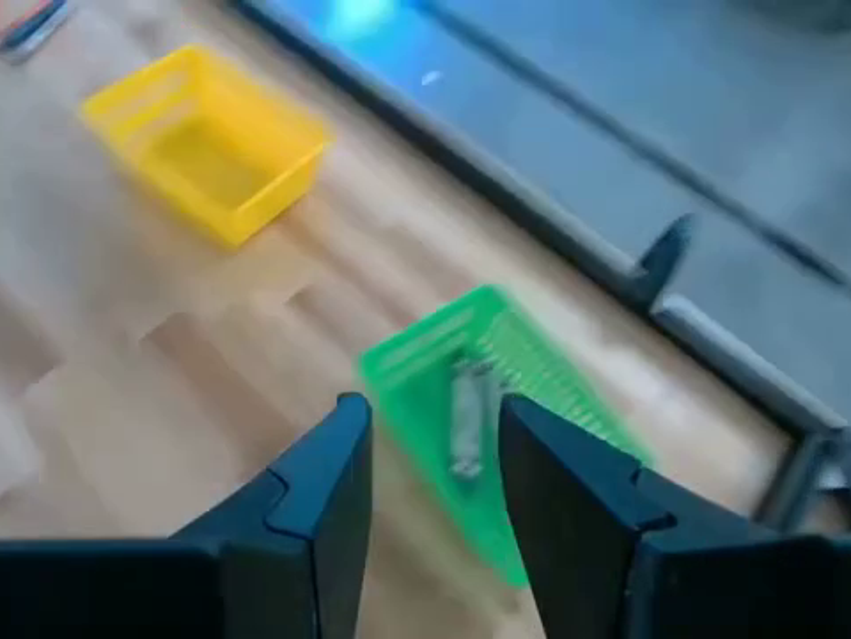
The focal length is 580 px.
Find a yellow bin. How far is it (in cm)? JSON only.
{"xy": [220, 144], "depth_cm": 48.0}
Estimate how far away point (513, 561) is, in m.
0.30
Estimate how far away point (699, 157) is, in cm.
187.5
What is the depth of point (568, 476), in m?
0.07
